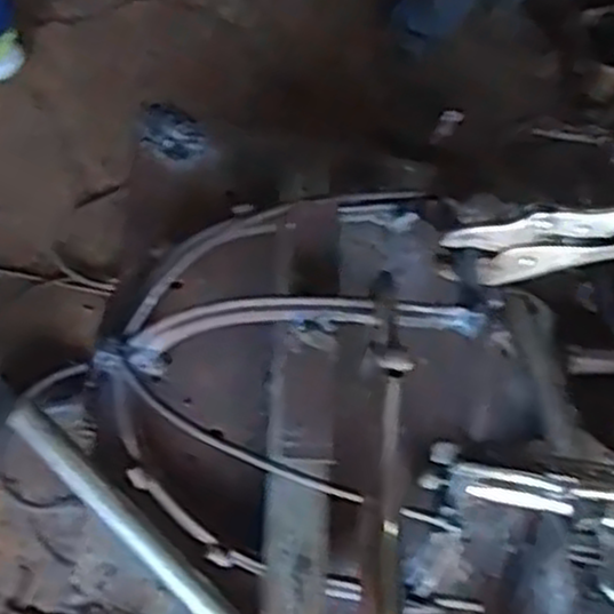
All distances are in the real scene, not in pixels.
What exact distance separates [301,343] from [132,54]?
1.31 m

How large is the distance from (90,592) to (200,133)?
296mm

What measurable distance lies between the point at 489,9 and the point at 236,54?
1.665 ft

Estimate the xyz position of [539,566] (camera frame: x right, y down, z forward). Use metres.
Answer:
(0.138, 0.153, 0.531)

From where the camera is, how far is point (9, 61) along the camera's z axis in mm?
1492

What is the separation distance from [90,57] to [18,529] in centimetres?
84.6

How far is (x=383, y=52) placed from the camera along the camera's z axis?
167.3cm

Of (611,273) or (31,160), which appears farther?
(31,160)

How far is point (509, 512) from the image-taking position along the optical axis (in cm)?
54.8

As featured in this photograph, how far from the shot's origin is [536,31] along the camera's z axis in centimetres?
168.4

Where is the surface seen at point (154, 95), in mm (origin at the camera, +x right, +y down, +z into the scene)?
(-283, -395, 1614)

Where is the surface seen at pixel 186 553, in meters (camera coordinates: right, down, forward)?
(-0.064, 0.132, 0.484)

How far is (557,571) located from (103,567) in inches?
10.56

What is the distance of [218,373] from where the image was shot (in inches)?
20.81

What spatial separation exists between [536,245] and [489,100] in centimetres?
121.7

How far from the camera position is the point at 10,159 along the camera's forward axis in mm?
1501

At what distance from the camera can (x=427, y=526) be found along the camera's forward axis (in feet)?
1.48

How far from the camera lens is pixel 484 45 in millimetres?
1669

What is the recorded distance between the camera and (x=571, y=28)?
69.46 inches
